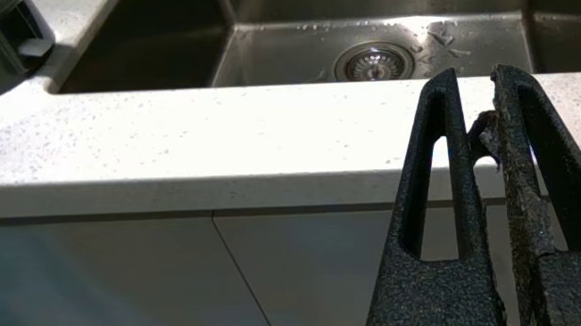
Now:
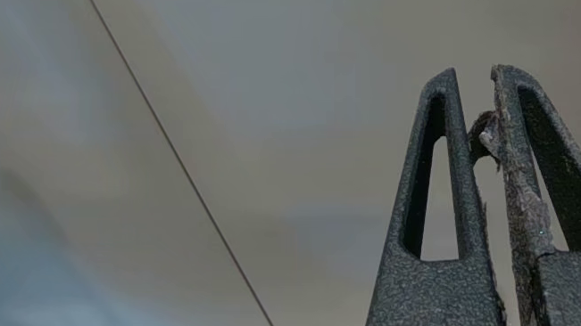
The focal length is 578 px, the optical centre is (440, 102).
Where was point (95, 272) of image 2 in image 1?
out of view
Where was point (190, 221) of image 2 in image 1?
out of view
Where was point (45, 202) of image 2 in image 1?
out of view
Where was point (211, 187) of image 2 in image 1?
out of view
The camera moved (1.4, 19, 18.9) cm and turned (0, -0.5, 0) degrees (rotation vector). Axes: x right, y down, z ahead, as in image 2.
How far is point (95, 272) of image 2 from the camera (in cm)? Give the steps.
Match in image 1: out of view, so can't triangulate
Depth by eye ≈ 54.1 cm
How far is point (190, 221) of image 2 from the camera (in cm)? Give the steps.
Match in image 1: out of view, so can't triangulate
Depth by eye ≈ 48.7 cm
